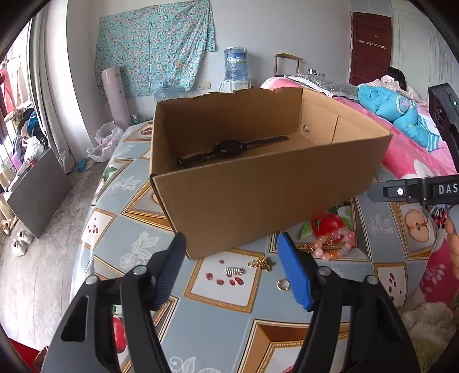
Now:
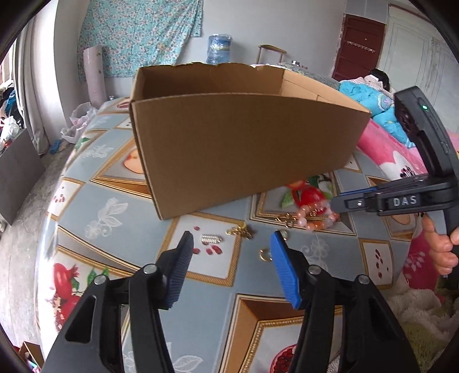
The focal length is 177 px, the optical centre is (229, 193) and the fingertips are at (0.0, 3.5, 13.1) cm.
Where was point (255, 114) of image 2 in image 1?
[272, 170]
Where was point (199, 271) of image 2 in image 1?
[222, 300]
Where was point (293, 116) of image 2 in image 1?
[309, 163]
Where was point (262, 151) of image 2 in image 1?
[280, 196]
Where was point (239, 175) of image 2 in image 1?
[259, 216]
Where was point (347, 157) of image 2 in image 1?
[369, 180]
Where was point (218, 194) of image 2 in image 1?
[241, 234]
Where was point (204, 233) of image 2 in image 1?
[228, 266]
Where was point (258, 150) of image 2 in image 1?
[277, 196]
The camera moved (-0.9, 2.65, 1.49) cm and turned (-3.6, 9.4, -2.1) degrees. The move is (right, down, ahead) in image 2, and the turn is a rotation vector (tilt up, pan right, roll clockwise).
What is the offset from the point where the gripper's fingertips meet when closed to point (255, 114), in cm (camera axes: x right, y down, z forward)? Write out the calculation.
Same point in image 1: (272, 170)
Lens distortion: too large to triangulate
Estimated depth ≈ 11.1 cm
Right of the camera ≈ 1.7 cm
Down from the camera ≈ -5.3 cm
Offset = (right, down, depth) - fingertips = (1.7, -5.3, 11.1) - (0.0, 3.5, 13.1) = (1.7, -8.8, -2.0) cm
If I closed now, would that point be between the fingertips? no
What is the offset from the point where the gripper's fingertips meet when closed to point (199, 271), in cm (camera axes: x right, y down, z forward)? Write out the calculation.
Same point in image 1: (222, 300)
Lens distortion: too large to triangulate
Estimated depth ≈ 12.9 cm
Right of the camera ≈ -2.4 cm
Down from the camera ≈ 6.2 cm
Offset = (right, down, depth) - fingertips = (-2.4, 6.2, 12.9) - (0.0, 3.5, 13.1) = (-2.4, 2.7, -0.2) cm
If I closed now, would that point be between the fingertips? no
